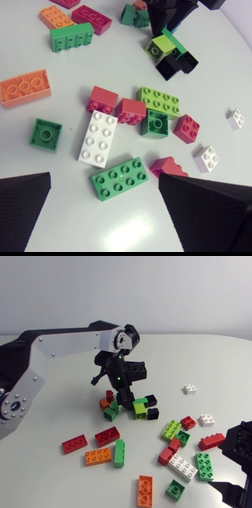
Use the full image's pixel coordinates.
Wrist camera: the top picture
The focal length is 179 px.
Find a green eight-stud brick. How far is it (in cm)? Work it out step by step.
Pixel: (118, 179)
Edge pixels: (114, 166), (124, 191)
Apparent size = sqrt((124 - 114)^2 + (191 - 166)^2) = 27 px
Real size ≈ 3.1 cm
Depth = focal length * real size / apparent size = 179 * 3.1 / 27 = 20.6 cm
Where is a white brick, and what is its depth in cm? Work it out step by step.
Pixel: (98, 139)
Edge pixels: (90, 165), (107, 113)
Apparent size = sqrt((107 - 90)^2 + (165 - 113)^2) = 55 px
Real size ≈ 6.4 cm
Depth = focal length * real size / apparent size = 179 * 6.4 / 55 = 20.8 cm
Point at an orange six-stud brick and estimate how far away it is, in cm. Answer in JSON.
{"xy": [24, 88], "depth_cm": 20.3}
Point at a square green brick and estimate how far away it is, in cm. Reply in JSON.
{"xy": [49, 134], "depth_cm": 19.7}
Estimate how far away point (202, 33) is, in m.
0.365
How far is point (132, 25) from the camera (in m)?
0.298
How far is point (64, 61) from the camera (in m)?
0.241
